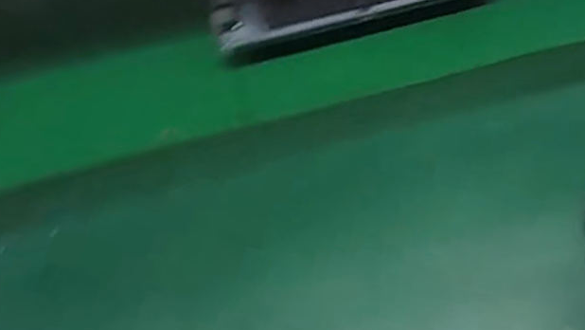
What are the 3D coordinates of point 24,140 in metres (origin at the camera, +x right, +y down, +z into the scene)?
(-0.273, -0.026, 0.590)

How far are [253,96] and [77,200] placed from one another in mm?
153

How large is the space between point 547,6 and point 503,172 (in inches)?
7.09

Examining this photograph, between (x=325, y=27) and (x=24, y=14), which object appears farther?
(x=24, y=14)

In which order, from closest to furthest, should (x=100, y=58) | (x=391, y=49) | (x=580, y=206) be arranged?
(x=580, y=206)
(x=391, y=49)
(x=100, y=58)

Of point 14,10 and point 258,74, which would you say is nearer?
point 258,74

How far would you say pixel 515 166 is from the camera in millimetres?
363

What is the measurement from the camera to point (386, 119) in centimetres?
38.6

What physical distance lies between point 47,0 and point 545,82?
0.511 metres

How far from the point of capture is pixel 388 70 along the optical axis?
438 millimetres

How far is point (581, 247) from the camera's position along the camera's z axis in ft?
1.087

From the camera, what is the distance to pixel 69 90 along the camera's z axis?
0.595 metres

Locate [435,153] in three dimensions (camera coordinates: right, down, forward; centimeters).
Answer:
(10.6, -0.9, 37.7)

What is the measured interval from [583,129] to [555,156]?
31 mm

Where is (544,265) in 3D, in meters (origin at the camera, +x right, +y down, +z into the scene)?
(0.170, 0.068, 0.338)

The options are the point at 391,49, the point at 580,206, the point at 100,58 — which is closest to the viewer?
the point at 580,206

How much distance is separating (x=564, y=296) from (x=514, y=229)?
5.3 cm

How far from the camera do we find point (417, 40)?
0.454 m

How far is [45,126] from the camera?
59.8 cm

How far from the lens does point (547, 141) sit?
36.1 cm

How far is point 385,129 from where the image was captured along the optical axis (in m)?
0.383

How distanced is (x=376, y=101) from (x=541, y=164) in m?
0.128

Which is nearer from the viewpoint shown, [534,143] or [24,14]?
[534,143]
